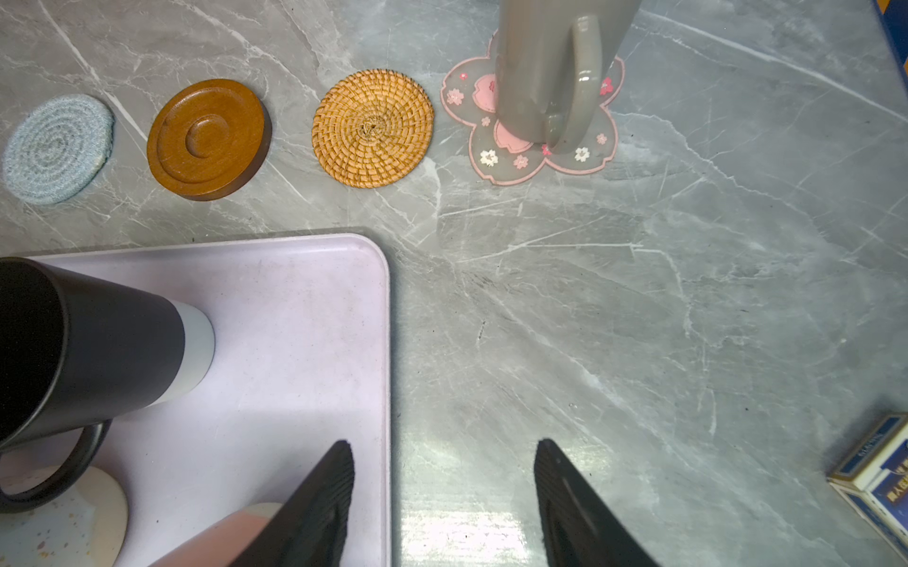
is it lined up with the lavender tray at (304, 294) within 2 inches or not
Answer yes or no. No
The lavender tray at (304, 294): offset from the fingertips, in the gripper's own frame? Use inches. 4.2 inches left; 1.6 inches down; 6.2 inches forward
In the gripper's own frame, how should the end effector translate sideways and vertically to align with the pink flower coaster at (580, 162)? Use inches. 4.5 inches right; 1.9 inches up
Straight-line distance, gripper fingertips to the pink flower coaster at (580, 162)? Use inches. Approx. 9.4 inches
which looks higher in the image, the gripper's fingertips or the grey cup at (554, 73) The grey cup at (554, 73)
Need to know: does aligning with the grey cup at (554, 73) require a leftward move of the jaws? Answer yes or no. No
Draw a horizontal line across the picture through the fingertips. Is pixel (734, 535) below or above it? Below
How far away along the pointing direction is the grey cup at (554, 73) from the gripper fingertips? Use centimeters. Approx. 16.2 centimeters
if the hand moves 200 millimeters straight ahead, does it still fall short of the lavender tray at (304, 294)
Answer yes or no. No
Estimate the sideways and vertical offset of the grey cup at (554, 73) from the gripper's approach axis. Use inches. 2.8 inches right; 4.0 inches up
